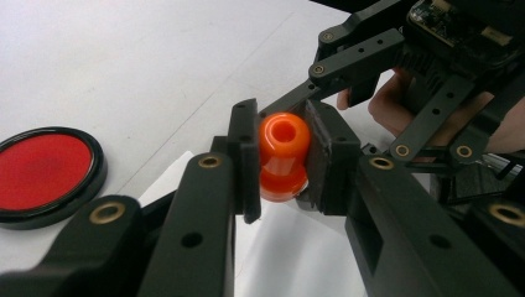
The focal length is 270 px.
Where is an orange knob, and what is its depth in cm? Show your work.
Position in the image: (282, 129)
Edges: (284, 113), (284, 201)
Span in the image = 201 - 113 = 88 px
True span ≈ 3.5 cm
Distance from the camera = focal length × true span / span in the image = 270 × 3.5 / 88 = 10.7 cm
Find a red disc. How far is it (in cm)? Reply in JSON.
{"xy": [46, 161], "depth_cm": 16.6}
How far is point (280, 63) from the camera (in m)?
0.293
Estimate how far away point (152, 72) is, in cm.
25.2
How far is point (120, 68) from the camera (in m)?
0.249
